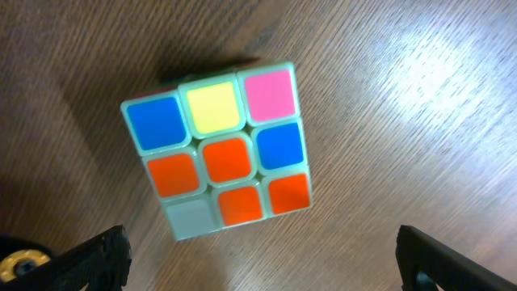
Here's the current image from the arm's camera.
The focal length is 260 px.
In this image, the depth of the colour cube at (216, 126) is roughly 9 cm.
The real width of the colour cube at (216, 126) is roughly 5 cm.
